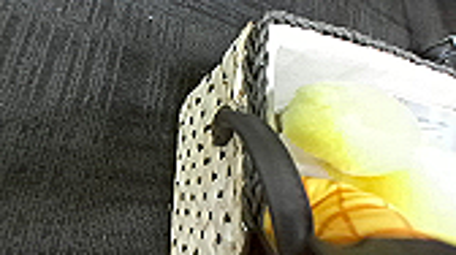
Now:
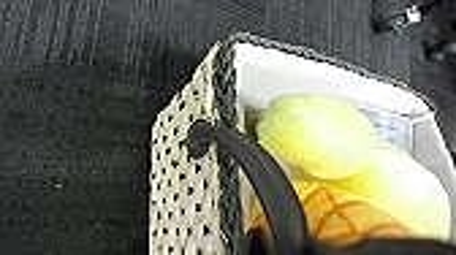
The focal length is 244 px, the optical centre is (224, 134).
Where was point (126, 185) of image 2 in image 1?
[142, 254]
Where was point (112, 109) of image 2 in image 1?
[129, 159]
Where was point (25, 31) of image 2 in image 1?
[39, 74]
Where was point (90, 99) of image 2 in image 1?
[105, 147]
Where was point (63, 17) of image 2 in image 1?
[82, 59]
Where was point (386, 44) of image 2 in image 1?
hidden
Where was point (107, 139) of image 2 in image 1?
[121, 195]
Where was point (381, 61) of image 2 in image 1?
hidden
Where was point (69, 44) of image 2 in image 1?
[85, 87]
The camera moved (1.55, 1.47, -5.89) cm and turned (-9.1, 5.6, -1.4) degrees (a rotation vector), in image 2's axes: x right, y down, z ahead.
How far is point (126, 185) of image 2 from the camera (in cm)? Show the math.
Match in image 1: (142, 254)
Lens distortion: small
Without the rotation = (142, 254) rotated by (9.1, -5.6, 1.4) degrees = (118, 210)
Shift in y = 210 - 185 = 25 px
Pixels from centre = 210 - 134 = 76 px
Depth = (focal length · move down - pixels from centre · move ahead) / shift = (244 · 1.47 - 76 · (-5.89)) / 25 = (358.68 - (-447.64)) / 25 = 806.32 / 25 = 32.3 cm
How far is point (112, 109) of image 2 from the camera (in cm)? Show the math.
Match in image 1: (129, 159)
Lens distortion: small
Without the rotation = (129, 159) rotated by (9.1, -5.6, 1.4) degrees = (101, 118)
Shift in x = 101 - 112 = -11 px
Pixels from centre = 101 - 224 = -123 px
Depth = (focal length · move right - pixels from centre · move ahead) / shift = (244 · 1.55 - (-123) · (-5.89)) / (-11) = (378.2 - 724.47) / (-11) = -346.27 / (-11) = 31.5 cm
